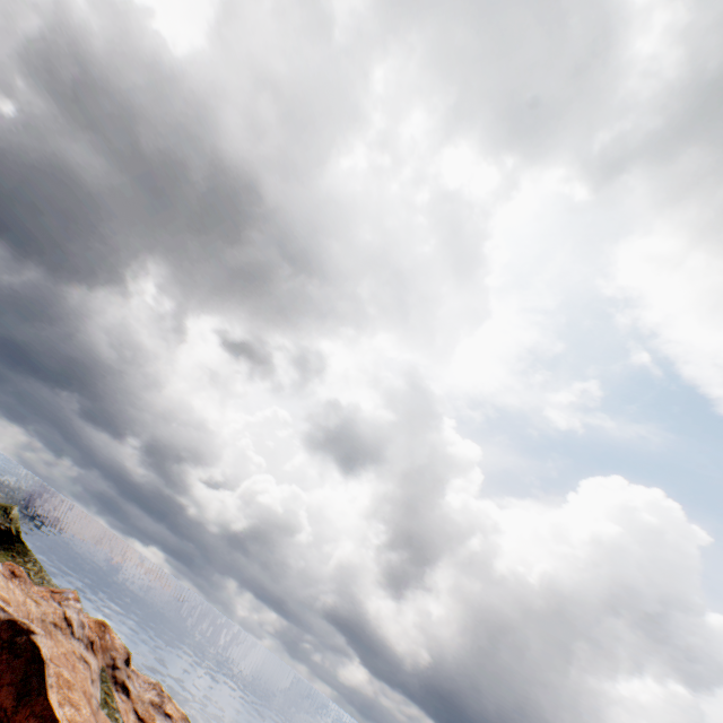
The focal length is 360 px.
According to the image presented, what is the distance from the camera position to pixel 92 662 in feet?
110

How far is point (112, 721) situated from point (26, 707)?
16049 millimetres

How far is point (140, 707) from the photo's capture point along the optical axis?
37688 millimetres

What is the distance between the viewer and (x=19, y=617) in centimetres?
2517

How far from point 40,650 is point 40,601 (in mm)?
10117

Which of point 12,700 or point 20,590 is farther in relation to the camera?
point 20,590

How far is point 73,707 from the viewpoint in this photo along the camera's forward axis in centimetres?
2547

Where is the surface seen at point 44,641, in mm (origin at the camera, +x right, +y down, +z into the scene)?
(-21695, 19143, 24750)

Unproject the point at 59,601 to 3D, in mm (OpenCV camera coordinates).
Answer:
(-28187, 22391, 33719)

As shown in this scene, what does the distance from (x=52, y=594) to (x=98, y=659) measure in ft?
27.0

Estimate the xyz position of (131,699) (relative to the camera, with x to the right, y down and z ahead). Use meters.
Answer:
(-23.75, 34.95, 37.34)

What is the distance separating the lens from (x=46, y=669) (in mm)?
23891

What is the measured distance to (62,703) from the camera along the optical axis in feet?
81.6

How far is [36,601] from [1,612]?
819 cm

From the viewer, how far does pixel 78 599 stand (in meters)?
36.2

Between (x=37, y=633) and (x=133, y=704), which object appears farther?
(x=133, y=704)

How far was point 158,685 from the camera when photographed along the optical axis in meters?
41.3

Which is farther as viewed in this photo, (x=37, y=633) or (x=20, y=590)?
(x=20, y=590)

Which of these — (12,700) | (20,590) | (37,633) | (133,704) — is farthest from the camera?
(133,704)

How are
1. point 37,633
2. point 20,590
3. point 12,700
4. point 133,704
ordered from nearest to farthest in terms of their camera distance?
1. point 12,700
2. point 37,633
3. point 20,590
4. point 133,704

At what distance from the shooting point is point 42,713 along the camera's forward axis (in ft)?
73.3

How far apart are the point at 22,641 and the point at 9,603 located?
15.5ft

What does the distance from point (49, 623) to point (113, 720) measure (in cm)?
1171
